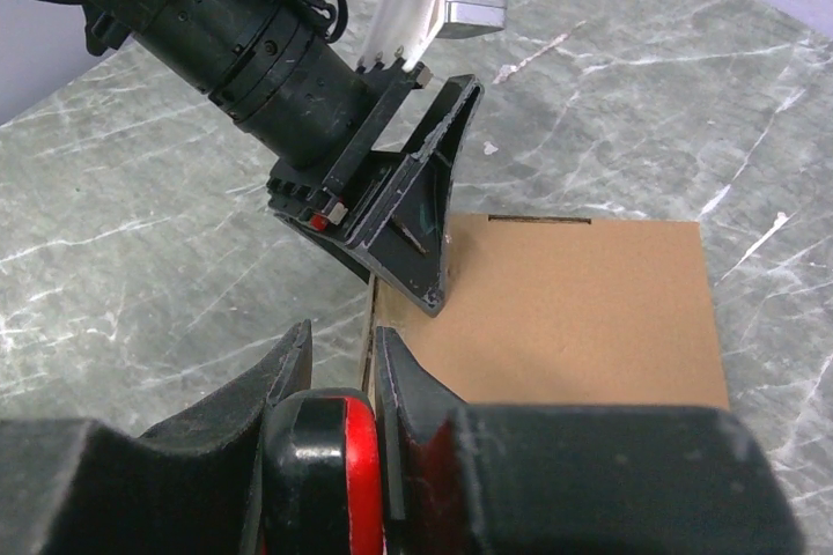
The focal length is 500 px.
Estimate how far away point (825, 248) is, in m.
0.335
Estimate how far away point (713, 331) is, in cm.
26.3
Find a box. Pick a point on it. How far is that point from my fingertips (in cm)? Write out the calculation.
Where the fingertips would meet: at (347, 338), depth ≈ 14.9 cm
Box: at (573, 324), depth ≈ 27.2 cm
Forward = object depth − fingertip depth = 27.2 − 14.9 = 12.3 cm
Right of the fingertips ≈ 11.8 cm
Down from the fingertips ≈ 0.8 cm
Distance = √(forward² + right² + down²) = √(12.3² + 11.8² + 0.8²) = 17.1 cm
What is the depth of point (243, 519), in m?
0.066
